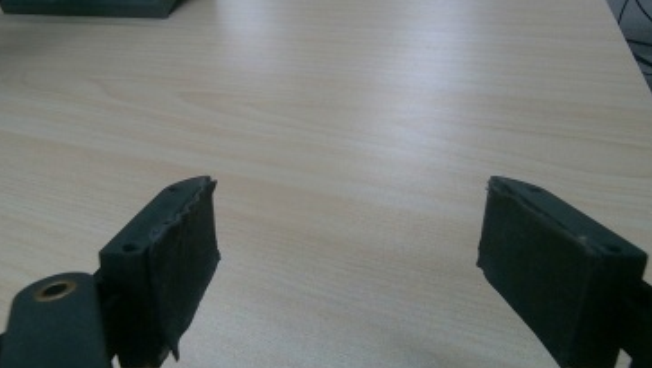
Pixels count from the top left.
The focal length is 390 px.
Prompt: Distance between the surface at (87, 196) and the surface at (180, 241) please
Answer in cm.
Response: 15

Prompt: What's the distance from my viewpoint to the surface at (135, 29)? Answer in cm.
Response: 34

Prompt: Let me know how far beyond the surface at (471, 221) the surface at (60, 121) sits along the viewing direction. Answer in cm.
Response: 8

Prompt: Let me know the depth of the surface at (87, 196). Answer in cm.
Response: 19

